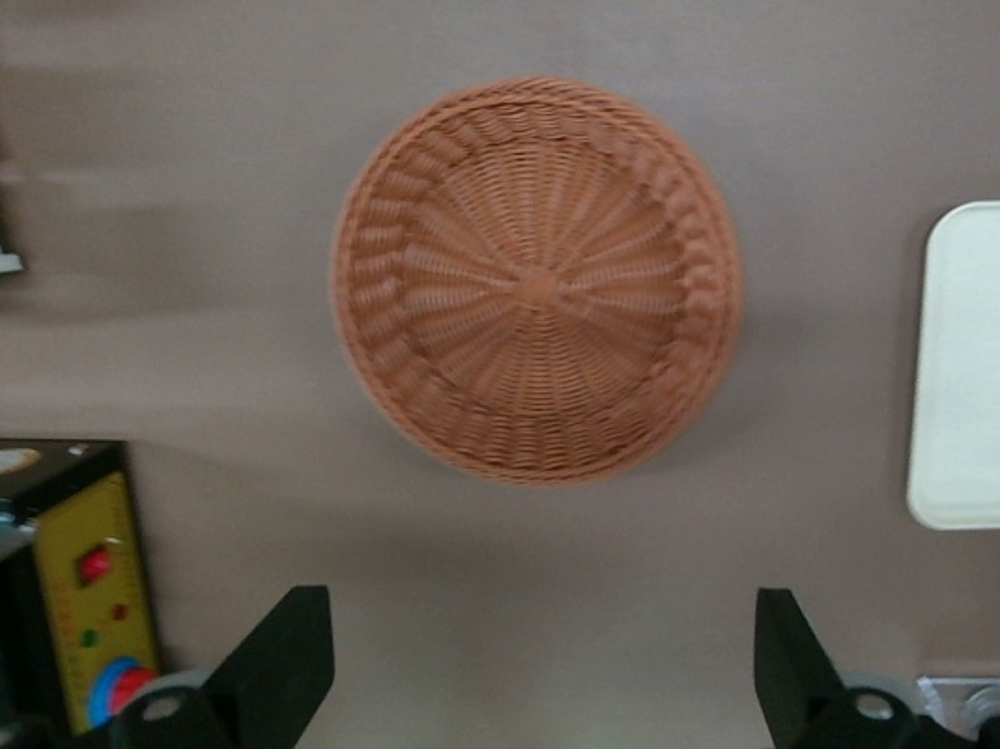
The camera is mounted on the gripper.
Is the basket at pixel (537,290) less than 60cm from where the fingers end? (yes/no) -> Yes
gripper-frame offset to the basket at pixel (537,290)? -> Left: 3.6cm, up: 4.4cm, forward: 40.8cm
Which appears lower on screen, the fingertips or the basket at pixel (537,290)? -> The fingertips
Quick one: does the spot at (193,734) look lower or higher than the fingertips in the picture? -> Lower
